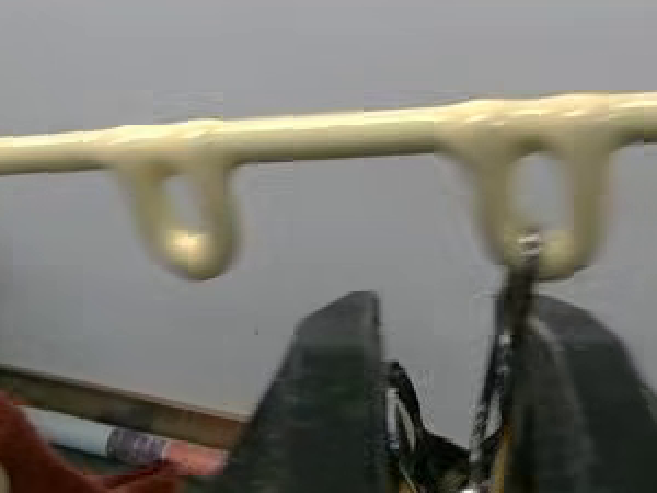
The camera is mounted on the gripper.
please estimate depth for the free clip at (493, 402)
Tell me briefly.
Answer: Approximately 103 mm.
I wonder if the spot at pixel (598, 110) is further away from the camera than the spot at pixel (379, 404).
Answer: Yep
Does the spot at pixel (585, 106) or the spot at pixel (651, 439) sit farther from the camera? Answer in a sentence.
Answer: The spot at pixel (585, 106) is farther.
Is the spot at pixel (542, 115) at less than 180 mm from the camera?
Answer: Yep
